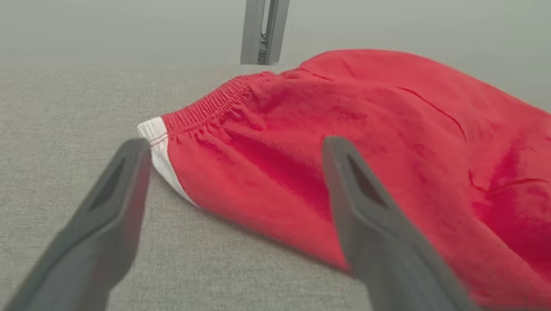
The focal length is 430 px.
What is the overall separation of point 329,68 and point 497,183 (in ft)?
0.376

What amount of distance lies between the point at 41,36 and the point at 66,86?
0.339 metres

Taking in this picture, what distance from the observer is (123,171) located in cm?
8.9

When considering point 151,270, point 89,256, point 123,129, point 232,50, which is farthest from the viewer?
point 232,50

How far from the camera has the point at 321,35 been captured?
721mm

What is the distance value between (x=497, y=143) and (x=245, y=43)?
49.3 centimetres

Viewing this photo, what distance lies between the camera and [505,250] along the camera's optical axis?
216 millimetres

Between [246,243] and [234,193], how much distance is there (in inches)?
1.09

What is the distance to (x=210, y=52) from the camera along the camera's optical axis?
0.693 meters

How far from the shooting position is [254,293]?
223 millimetres

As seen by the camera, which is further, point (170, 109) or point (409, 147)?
point (170, 109)

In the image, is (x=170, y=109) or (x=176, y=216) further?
(x=170, y=109)

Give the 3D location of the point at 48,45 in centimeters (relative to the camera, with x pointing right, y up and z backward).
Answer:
(-35.4, 16.9, -63.6)

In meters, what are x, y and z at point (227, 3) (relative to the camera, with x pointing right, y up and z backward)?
(-0.074, 0.235, -0.646)

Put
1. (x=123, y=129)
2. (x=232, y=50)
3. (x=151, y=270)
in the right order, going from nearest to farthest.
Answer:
(x=151, y=270)
(x=123, y=129)
(x=232, y=50)

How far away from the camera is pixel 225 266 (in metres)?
0.231

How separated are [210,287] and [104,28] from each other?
21.28 inches

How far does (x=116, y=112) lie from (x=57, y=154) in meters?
0.065

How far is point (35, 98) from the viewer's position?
33.9 centimetres

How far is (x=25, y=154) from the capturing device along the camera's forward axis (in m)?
0.280

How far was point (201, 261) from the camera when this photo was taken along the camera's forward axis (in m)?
0.232

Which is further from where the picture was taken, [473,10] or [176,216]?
[473,10]

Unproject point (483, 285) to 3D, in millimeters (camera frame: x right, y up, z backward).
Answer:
(97, -60, -219)
